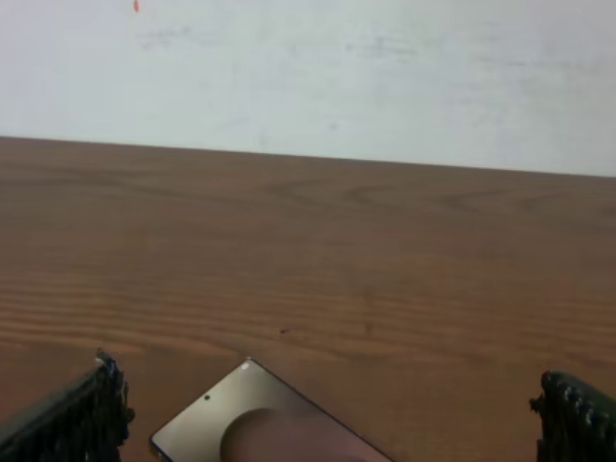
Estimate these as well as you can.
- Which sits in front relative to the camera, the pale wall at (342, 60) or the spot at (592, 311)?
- the spot at (592, 311)
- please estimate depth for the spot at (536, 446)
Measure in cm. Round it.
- about 27 centimetres
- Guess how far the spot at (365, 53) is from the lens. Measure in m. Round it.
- about 0.55 metres
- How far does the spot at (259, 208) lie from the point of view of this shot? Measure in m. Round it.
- about 0.49 metres
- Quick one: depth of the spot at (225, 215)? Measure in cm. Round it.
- about 48 centimetres
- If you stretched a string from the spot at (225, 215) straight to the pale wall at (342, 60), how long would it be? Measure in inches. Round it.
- about 9 inches
